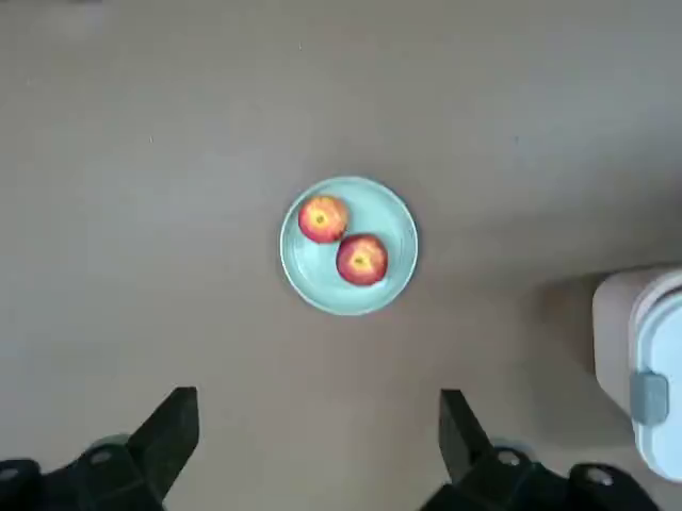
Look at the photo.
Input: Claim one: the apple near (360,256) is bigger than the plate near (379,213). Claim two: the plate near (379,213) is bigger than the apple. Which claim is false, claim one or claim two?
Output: claim one
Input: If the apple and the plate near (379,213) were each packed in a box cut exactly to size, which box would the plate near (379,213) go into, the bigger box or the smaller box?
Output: the bigger box
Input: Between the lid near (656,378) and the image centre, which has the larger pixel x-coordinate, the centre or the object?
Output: the object
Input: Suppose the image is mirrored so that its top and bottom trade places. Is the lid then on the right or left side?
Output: right
